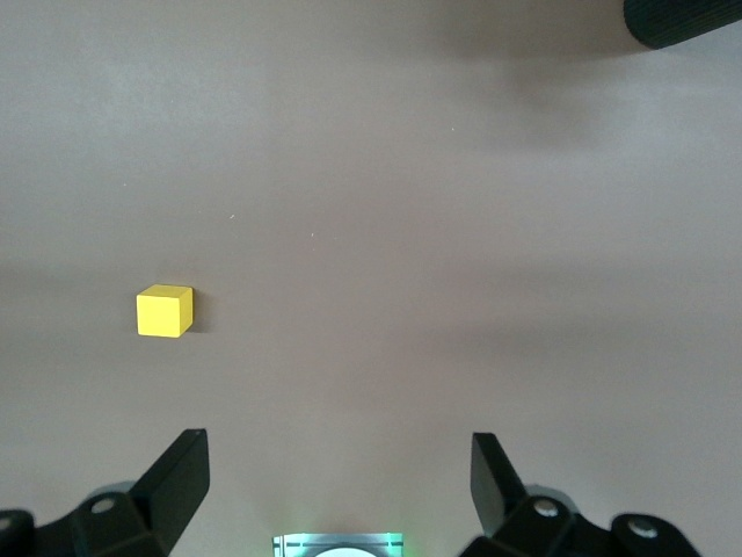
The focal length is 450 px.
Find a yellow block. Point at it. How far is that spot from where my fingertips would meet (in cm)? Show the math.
Where the fingertips would meet: at (344, 443), depth: about 16.4 cm
Yellow block: at (164, 306), depth: about 52.2 cm
Ahead = object depth - fingertip depth = 52.2 - 16.4 = 35.8 cm
Right of the fingertips: about -23.4 cm
Down from the fingertips: about -2.9 cm
Straight-line distance = sqrt(ahead^2 + right^2 + down^2) = sqrt(35.8^2 + (-23.4)^2 + (-2.9)^2) = 42.9 cm
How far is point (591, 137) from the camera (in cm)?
53.7
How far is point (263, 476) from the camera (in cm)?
64.1
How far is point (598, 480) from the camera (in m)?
0.662
